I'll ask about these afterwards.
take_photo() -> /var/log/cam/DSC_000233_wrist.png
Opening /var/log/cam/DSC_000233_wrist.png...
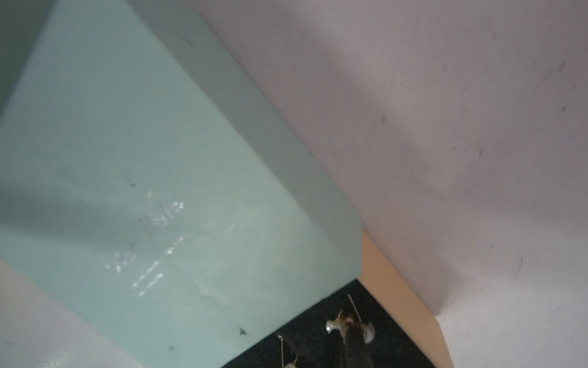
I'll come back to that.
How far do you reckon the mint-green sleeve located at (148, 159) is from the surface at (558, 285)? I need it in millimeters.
162 millimetres
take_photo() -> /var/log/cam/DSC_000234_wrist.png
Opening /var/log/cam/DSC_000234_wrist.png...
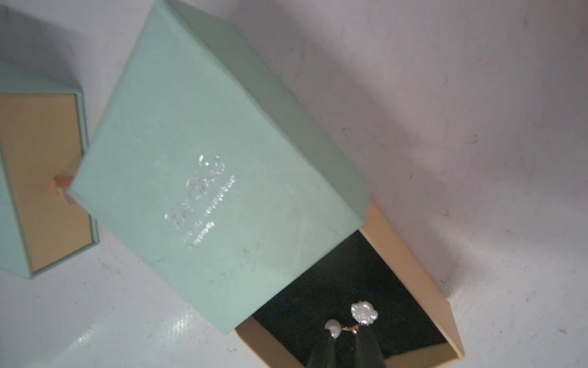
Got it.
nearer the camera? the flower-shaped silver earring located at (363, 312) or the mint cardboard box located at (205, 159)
The mint cardboard box
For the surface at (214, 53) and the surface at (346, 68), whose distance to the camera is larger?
The surface at (346, 68)
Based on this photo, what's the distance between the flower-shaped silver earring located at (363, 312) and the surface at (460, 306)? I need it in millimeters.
52 millimetres
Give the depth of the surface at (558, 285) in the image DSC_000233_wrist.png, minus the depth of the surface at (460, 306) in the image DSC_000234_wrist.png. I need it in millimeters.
-26 millimetres
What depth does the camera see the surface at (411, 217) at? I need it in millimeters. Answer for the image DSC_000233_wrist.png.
101 millimetres
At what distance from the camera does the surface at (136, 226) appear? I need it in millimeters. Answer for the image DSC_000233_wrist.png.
75 millimetres
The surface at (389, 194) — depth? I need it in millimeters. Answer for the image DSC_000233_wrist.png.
100 millimetres
